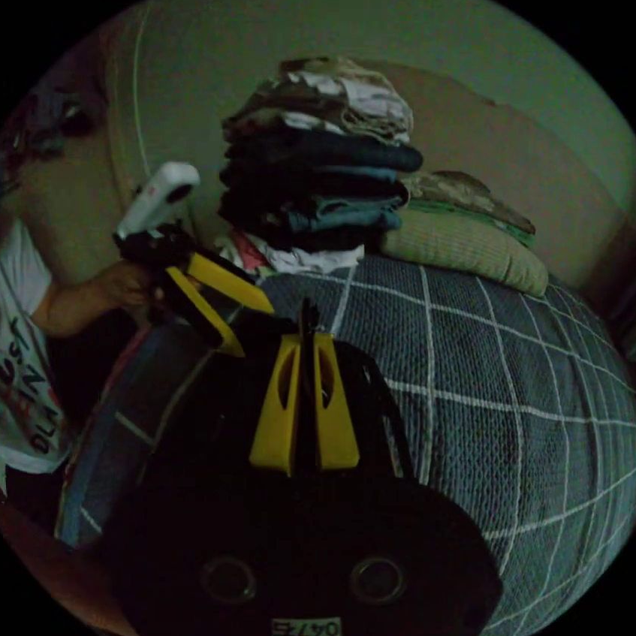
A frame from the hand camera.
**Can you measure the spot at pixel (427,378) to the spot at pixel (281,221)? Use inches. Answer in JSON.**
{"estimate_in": 14.7}

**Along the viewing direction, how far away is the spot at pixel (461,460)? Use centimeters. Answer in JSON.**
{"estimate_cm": 20.4}

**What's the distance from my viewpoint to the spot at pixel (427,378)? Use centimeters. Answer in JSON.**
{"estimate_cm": 29.6}

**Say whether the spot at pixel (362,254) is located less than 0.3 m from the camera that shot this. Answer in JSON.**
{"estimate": false}

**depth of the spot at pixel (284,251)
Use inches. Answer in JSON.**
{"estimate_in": 16.4}

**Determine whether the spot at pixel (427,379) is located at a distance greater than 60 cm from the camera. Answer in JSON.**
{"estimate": false}

